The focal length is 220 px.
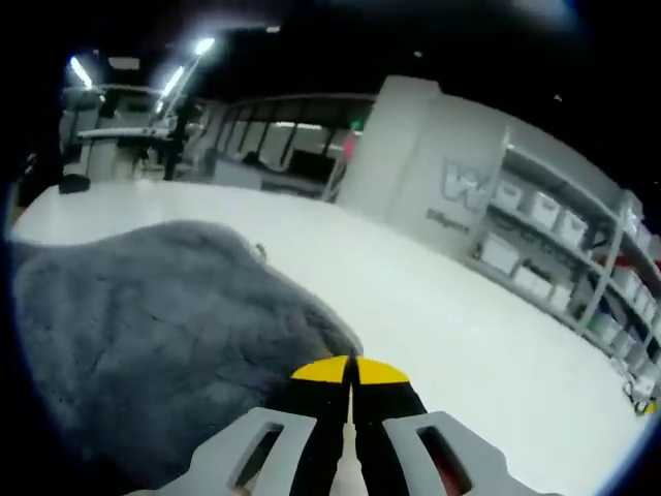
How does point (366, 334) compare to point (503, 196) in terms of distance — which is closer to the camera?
point (366, 334)

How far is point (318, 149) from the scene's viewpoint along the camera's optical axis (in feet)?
11.577

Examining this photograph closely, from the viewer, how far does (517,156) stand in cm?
134.0

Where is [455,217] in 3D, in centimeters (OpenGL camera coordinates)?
(125.7, 45.1, -221.5)

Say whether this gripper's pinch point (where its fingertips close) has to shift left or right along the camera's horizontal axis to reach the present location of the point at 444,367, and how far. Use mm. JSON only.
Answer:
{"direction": "right", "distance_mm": 81}

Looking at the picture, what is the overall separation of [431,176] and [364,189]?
2.683ft

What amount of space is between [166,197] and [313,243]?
0.310m

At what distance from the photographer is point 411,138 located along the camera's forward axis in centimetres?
216.2

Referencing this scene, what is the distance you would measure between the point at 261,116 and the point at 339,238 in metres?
5.175

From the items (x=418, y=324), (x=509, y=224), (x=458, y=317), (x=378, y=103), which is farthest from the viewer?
(x=378, y=103)

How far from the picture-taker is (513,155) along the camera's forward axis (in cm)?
137.8

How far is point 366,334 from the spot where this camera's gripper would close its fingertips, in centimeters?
5.8

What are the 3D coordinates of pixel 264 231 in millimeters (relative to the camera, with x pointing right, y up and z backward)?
(-126, 41, -334)

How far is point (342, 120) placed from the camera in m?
3.212

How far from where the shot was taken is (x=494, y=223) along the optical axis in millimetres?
1983

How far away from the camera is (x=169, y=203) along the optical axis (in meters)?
0.293

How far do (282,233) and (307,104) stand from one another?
14.260 feet

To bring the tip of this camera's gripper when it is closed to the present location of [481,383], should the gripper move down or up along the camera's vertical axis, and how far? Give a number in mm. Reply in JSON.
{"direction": "down", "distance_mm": 65}

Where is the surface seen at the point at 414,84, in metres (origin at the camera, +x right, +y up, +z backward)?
(0.878, 2.155, -1.993)

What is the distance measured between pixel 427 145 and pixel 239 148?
4444mm

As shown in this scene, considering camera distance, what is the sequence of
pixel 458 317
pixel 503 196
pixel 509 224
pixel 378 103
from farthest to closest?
pixel 378 103 → pixel 509 224 → pixel 503 196 → pixel 458 317

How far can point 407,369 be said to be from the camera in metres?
0.154

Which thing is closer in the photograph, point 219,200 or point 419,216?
point 219,200

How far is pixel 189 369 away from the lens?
7.7cm

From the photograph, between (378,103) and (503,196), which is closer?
(503,196)

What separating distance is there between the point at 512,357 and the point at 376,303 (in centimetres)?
21.6

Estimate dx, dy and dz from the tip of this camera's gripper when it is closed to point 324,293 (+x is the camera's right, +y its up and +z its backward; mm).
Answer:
(-31, 18, -98)
